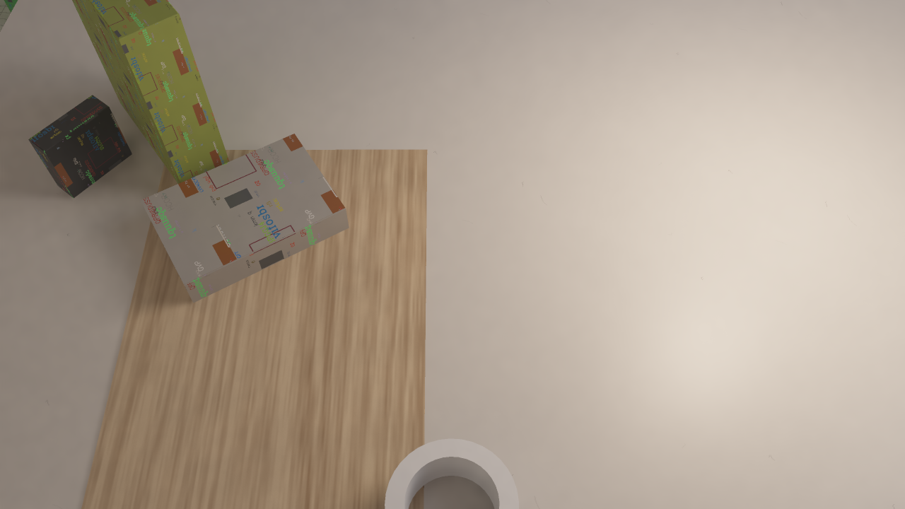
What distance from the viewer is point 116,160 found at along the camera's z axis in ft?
2.936

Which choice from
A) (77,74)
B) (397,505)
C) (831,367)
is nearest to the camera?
(397,505)

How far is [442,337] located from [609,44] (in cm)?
46.0

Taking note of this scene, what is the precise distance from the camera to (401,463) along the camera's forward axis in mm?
666

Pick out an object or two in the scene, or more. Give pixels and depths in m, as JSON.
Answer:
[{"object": "book", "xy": [244, 215], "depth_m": 0.820}]

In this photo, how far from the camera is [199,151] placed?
84.7cm

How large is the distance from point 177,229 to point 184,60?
0.167m

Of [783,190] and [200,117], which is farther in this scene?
[783,190]

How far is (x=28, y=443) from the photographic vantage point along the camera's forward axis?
0.724 metres

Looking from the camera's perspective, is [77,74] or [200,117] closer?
[200,117]

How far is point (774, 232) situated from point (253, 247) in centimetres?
53.9

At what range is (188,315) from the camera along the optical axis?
2.610 ft

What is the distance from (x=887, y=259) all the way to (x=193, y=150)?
0.727 metres

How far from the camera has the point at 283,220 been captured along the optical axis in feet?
2.684

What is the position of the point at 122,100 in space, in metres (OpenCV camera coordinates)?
(-0.372, -0.173, 0.916)

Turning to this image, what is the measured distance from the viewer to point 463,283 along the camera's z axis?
0.820 meters

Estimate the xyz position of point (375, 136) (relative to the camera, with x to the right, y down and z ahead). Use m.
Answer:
(-0.088, -0.134, 0.928)

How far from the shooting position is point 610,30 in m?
1.030
